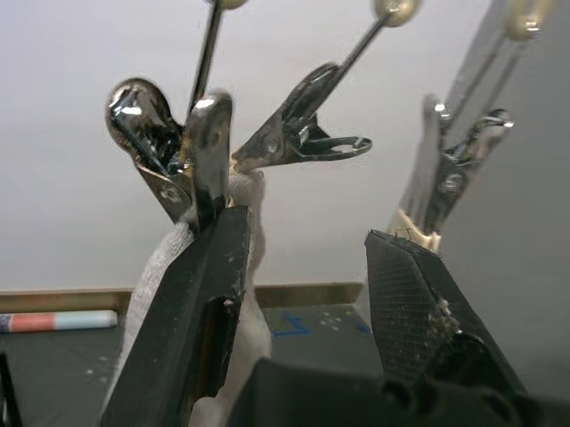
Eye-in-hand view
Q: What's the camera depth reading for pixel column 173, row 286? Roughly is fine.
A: 66 millimetres from the camera.
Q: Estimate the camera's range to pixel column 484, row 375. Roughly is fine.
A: Roughly 62 millimetres from the viewpoint.
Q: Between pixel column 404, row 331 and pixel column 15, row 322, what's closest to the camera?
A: The nearer one is pixel column 404, row 331.
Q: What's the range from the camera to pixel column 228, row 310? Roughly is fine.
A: 65 millimetres or so.
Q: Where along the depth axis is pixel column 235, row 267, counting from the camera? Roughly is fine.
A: Pixel column 235, row 267 sits about 70 millimetres away.
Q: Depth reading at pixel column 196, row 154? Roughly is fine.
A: About 81 millimetres from the camera.
